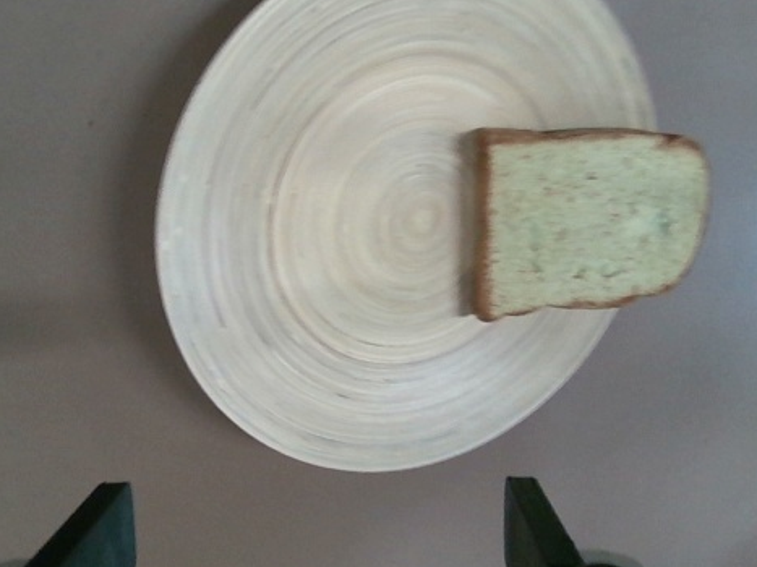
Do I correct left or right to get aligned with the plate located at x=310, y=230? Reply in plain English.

Confirmed: left.

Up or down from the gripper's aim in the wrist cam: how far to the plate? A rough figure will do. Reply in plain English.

You need 6 centimetres up.

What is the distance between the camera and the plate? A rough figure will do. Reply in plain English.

Approximately 35 centimetres.

